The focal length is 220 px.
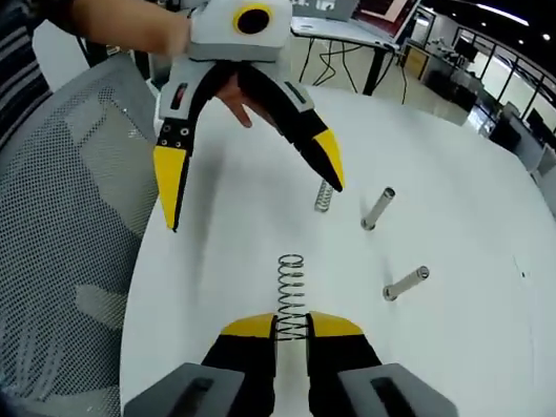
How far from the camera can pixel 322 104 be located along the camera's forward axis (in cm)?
41.2

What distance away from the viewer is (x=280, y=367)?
14.4 cm

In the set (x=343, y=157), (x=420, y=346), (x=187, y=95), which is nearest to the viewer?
(x=187, y=95)

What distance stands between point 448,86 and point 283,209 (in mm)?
5190

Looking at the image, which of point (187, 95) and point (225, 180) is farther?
point (225, 180)

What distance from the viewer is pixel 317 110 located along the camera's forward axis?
1.280 feet

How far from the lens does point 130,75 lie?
209mm

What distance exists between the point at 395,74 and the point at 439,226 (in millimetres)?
4642

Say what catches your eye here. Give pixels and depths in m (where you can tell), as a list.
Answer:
- thin wire spring (290, 279)
- short spring (326, 195): 0.249 m
- mesh chair (56, 242)

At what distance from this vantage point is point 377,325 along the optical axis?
16.8 centimetres

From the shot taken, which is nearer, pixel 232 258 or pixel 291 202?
pixel 232 258

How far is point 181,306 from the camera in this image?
6.61 inches

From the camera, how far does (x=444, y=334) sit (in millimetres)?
157

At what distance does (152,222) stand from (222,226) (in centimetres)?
8.1

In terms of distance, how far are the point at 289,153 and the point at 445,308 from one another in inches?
10.99

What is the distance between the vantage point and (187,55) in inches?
5.12

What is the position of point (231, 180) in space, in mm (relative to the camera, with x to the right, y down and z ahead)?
(-55, -34, 261)

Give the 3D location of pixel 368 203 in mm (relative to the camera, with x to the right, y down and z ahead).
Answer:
(111, -7, 258)
